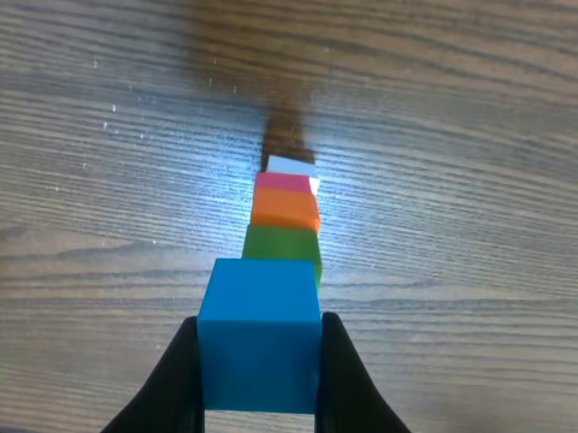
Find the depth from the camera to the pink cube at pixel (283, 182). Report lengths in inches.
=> It's 7.1 in away.
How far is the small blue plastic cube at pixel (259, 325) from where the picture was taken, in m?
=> That's 0.084 m.
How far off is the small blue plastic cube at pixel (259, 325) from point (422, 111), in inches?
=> Just about 6.6 in.
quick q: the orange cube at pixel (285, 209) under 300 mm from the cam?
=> Yes
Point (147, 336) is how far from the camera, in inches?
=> Looks like 10.4 in.
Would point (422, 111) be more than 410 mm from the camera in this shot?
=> No
